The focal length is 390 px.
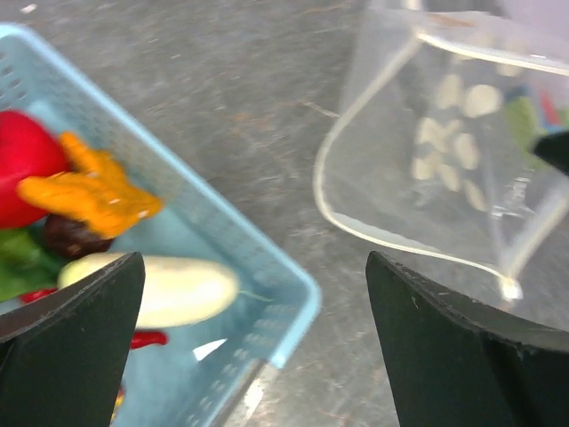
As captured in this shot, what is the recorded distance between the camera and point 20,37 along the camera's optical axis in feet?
0.813

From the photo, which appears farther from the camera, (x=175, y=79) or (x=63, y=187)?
(x=175, y=79)

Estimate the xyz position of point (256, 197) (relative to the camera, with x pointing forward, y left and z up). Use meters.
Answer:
(0.372, 0.028, 0.015)

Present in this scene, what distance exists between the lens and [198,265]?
29.0 centimetres

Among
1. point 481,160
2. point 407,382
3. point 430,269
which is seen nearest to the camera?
point 407,382

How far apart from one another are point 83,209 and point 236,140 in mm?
189

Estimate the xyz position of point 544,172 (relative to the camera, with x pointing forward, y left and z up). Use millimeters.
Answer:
(254, -165, 26)

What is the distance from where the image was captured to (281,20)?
1.441 ft

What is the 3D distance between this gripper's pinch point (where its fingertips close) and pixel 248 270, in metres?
0.179

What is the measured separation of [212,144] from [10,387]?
0.320 meters

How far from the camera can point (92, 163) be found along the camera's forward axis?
0.911 feet

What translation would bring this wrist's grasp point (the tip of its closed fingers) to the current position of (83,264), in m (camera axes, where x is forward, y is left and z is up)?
(0.106, 0.127, -0.016)

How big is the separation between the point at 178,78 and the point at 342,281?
25.8cm

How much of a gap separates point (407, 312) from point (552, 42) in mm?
665

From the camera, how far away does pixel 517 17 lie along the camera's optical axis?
0.618m

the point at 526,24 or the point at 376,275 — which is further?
the point at 526,24

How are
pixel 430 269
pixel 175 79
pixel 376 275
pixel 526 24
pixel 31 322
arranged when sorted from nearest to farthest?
pixel 31 322
pixel 376 275
pixel 175 79
pixel 430 269
pixel 526 24

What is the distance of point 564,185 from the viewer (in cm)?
24.8

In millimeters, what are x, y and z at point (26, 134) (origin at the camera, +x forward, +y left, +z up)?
(241, 170, 52)

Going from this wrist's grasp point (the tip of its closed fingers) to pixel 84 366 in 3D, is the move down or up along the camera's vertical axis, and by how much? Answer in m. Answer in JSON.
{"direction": "down", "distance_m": 0.020}

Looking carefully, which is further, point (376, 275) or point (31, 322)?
point (376, 275)

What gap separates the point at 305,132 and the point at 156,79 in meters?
0.159

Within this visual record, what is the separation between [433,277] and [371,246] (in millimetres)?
80

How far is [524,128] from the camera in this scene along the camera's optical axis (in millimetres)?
258

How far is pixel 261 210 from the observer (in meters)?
0.371

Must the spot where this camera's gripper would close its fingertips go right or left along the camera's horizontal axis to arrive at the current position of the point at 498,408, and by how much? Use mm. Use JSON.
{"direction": "right", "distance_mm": 50}

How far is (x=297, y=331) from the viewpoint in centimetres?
26.7
